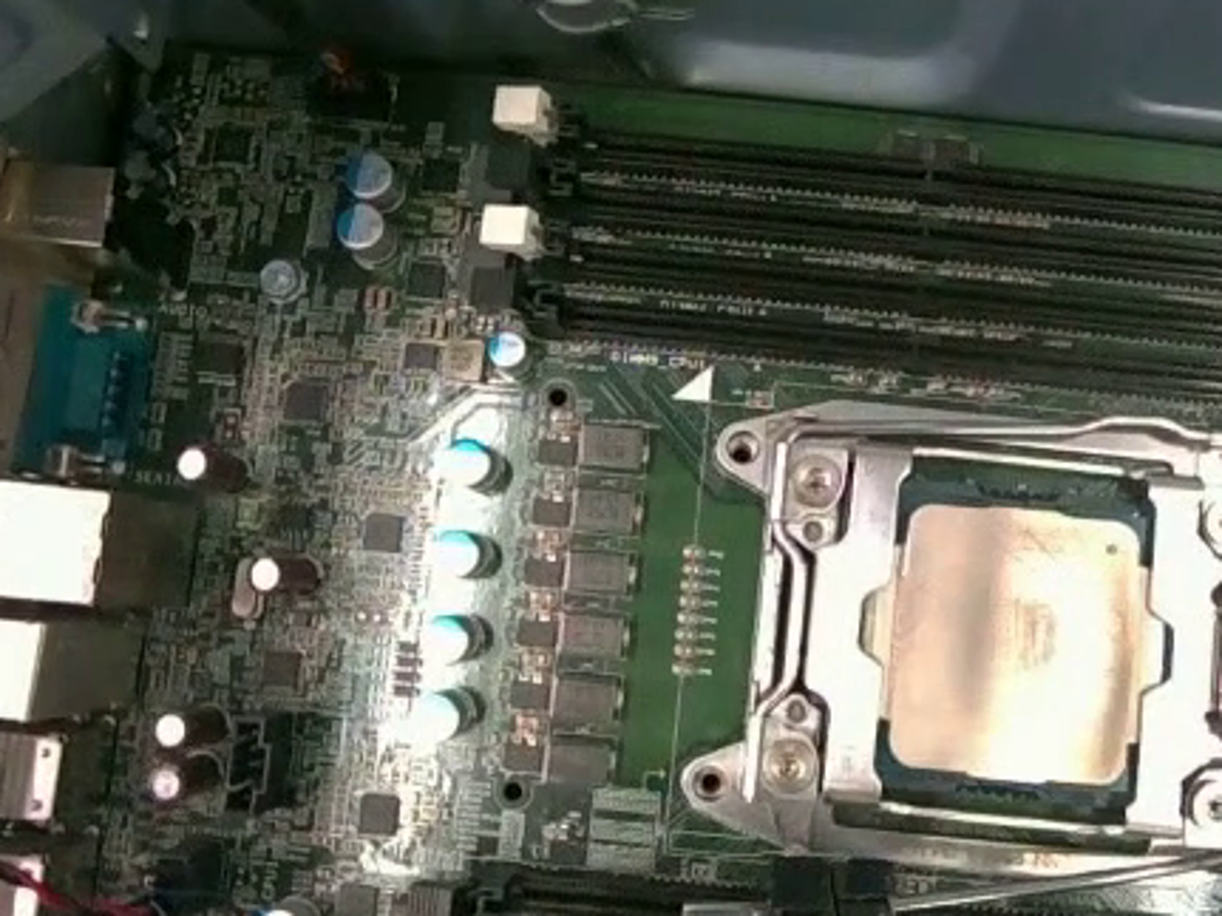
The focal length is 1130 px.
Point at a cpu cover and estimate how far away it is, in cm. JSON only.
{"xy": [820, 636], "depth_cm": 18.3}
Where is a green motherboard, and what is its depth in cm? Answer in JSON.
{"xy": [284, 435], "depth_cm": 19.0}
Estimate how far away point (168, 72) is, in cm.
19.7
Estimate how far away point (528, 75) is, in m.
0.200
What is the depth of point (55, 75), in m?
0.146
